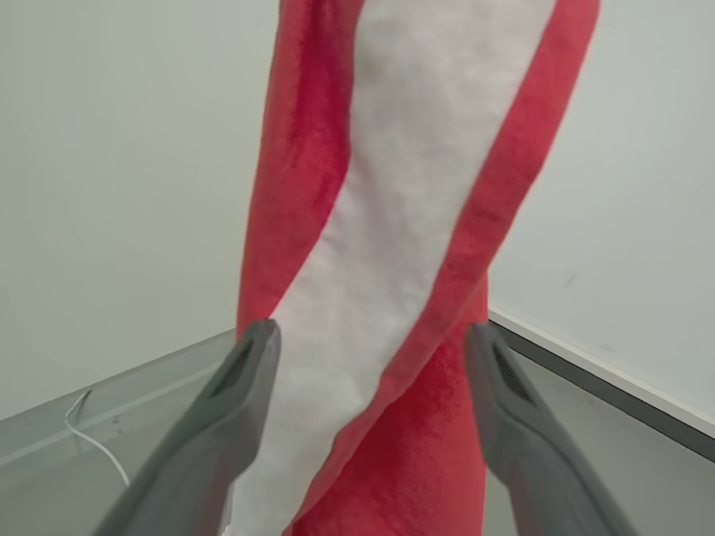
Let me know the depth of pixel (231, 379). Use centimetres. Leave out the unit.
9.1
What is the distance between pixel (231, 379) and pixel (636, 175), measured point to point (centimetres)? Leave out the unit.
72.7
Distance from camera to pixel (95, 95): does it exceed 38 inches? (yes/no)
No.
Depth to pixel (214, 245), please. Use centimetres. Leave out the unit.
73.3
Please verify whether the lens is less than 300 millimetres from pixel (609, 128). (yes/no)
No.
